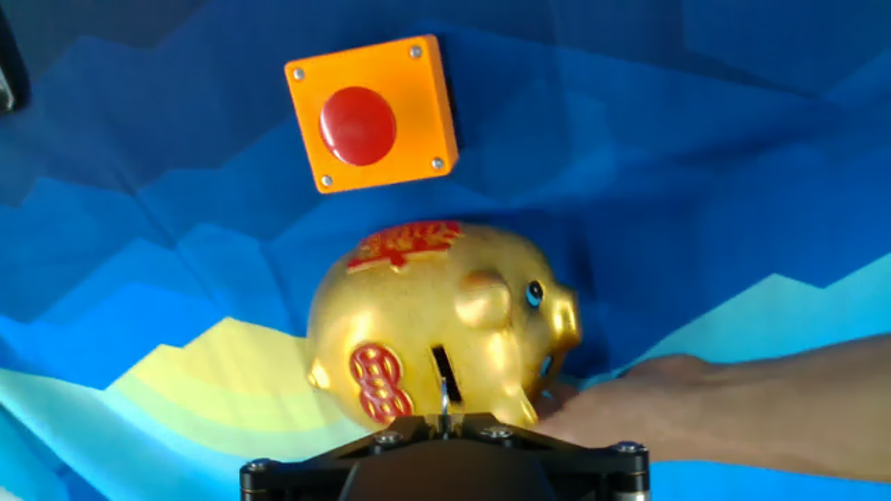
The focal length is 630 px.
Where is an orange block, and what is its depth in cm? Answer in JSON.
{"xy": [369, 95], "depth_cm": 31.6}
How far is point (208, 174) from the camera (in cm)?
43.5
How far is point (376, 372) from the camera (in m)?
0.335
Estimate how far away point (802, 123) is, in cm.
36.8
